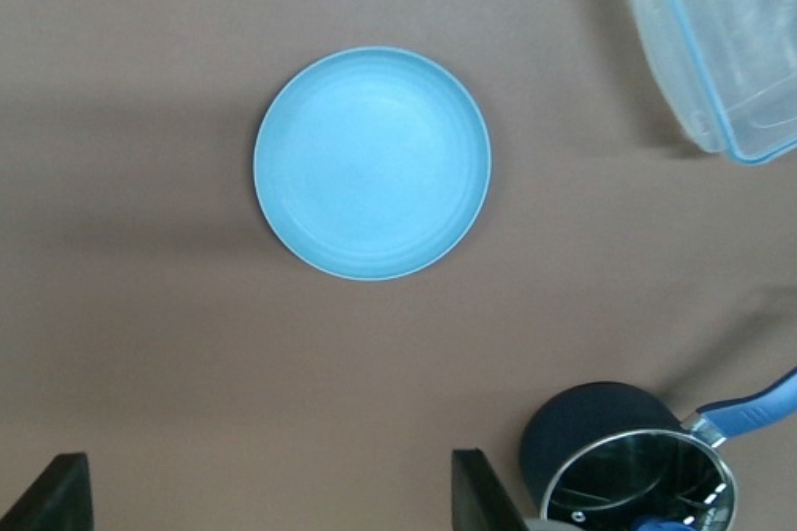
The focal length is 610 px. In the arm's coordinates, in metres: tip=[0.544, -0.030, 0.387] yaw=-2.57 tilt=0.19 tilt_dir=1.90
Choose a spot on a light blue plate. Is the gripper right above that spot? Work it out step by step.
Light blue plate: pixel (372, 163)
Going straight down, the gripper lands at: (316, 173)
Error right in the picture ~ 0.050 m
Error up in the picture ~ 0.009 m
Picture right, in the arm's axes = (cos(yaw), sin(yaw)) = (cos(-2.57), sin(-2.57)) = (-0.841, -0.541)
Picture up, in the arm's axes = (-sin(yaw), cos(yaw)) = (0.541, -0.841)
Move = error right * picture right + error up * picture up = 0.050 * (-0.841, -0.541) + 0.009 * (0.541, -0.841) = (-0.037, -0.035) m
Target = tip + move = (0.544, -0.030) + (-0.037, -0.035) = (0.507, -0.065) m
Distance to move = sqrt((-0.037)**2 + (-0.035)**2) = 0.051 m
Lined up (within 0.02 m)? 0.051 >= 0.02, so no
